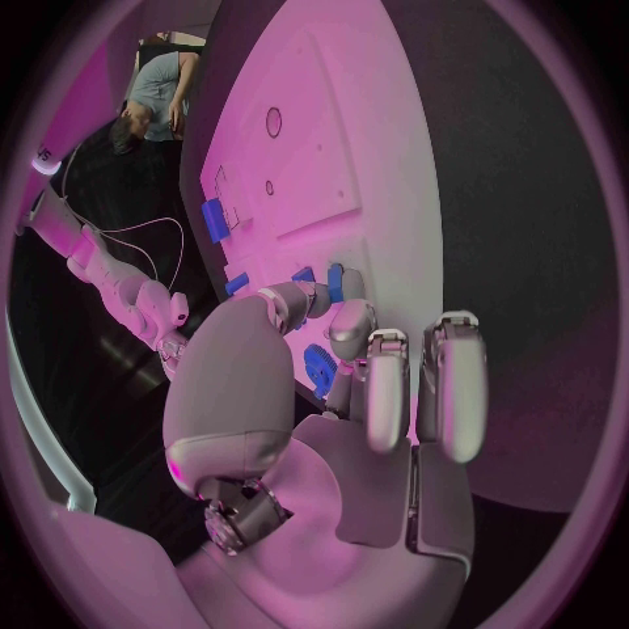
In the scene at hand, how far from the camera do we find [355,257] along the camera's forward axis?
0.413 feet

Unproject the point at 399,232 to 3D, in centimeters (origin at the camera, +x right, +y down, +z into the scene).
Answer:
(5.4, -4.3, 10.4)

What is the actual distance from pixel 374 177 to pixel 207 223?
283 millimetres

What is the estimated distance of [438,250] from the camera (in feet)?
0.300

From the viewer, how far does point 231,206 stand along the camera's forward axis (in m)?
0.201

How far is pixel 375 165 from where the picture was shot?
9.3 centimetres

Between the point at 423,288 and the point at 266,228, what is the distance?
0.175 meters

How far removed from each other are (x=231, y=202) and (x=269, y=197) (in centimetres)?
7.2

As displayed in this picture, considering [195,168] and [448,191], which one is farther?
[195,168]

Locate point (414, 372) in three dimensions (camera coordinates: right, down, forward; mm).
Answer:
(86, 40, 139)

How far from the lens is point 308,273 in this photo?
16.1cm

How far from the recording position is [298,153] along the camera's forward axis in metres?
0.118

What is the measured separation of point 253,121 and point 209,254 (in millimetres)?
442

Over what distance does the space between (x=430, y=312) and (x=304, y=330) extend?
0.159 meters

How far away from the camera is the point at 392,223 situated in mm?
104

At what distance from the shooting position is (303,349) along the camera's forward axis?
266mm

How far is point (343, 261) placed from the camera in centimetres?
13.4

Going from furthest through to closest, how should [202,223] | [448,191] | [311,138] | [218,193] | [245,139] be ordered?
1. [202,223]
2. [218,193]
3. [245,139]
4. [311,138]
5. [448,191]

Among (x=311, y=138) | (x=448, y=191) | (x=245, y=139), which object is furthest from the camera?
(x=245, y=139)

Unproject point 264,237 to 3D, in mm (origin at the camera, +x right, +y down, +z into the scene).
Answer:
(-66, -78, 211)

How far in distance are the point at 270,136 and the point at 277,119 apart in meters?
0.016

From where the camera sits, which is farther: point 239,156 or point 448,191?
point 239,156

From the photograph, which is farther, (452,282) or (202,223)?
(202,223)
